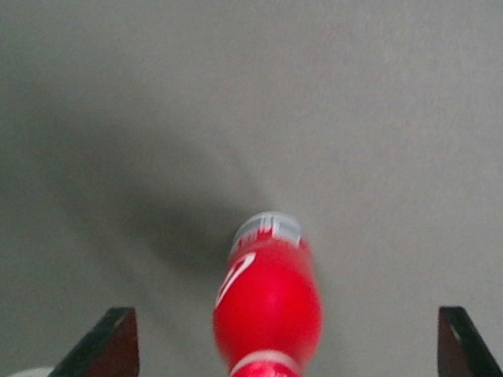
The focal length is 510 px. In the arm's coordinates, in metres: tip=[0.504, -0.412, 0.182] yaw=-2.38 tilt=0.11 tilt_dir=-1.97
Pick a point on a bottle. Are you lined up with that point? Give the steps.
Bottle: pixel (268, 311)
Spot straight below the gripper: (273, 198)
Gap right in the image: about -0.004 m
Gap up in the image: about -0.017 m
Image right, in the arm's axes = (cos(yaw), sin(yaw)) = (cos(-2.38), sin(-2.38)) = (-0.724, -0.690)
Image up, in the arm's axes = (-sin(yaw), cos(yaw)) = (0.690, -0.724)
Move = gap right * image right + gap up * image up = -0.004 * (-0.724, -0.690) + (-0.017) * (0.690, -0.724) = (-0.009, 0.015) m
Target = tip + move = (0.504, -0.412) + (-0.009, 0.015) = (0.495, -0.397) m
Distance to move = sqrt((-0.009)^2 + 0.015^2) = 0.017 m
Lined up (within 0.02 m)? 0.017 < 0.02, so yes
